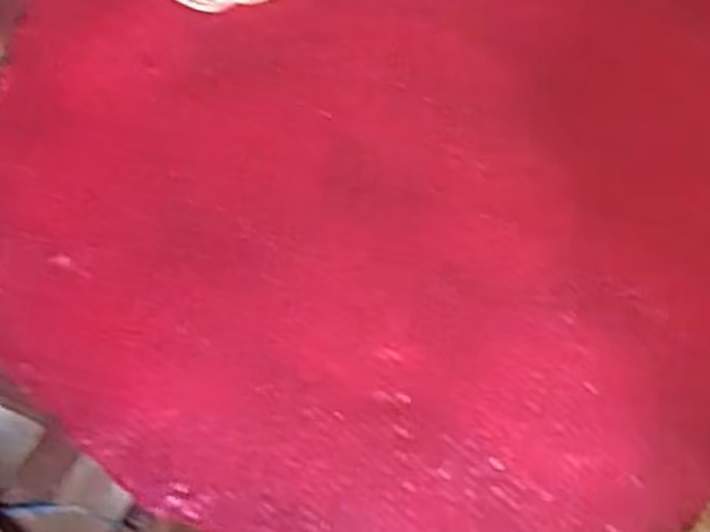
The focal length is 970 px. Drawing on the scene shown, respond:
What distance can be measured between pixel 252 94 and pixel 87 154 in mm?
74

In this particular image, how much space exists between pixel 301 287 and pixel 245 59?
110 millimetres

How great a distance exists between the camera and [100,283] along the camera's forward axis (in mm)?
398

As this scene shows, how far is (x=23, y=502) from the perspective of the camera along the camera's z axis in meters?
0.380

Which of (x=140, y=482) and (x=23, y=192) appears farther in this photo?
(x=23, y=192)

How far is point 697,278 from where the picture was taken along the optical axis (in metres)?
0.386

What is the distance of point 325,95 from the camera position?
0.424 meters

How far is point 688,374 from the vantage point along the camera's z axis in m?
0.376

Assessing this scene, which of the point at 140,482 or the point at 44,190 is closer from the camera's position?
the point at 140,482

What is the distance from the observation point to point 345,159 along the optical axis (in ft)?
1.358

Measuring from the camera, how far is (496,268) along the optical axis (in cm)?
39.2

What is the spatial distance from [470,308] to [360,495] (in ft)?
0.273

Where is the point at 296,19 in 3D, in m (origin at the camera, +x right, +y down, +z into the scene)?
(-0.026, -0.112, 0.435)

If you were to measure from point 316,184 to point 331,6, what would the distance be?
0.289ft

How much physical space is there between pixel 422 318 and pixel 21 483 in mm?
165

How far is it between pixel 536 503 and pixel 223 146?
0.193 meters

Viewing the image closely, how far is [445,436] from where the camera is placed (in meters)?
0.372

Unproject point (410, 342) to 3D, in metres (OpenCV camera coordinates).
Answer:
(0.022, 0.030, 0.383)

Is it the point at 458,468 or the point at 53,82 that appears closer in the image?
the point at 458,468

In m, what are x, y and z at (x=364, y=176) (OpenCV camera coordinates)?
(0.004, -0.038, 0.411)

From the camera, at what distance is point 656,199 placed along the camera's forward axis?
39.8 centimetres
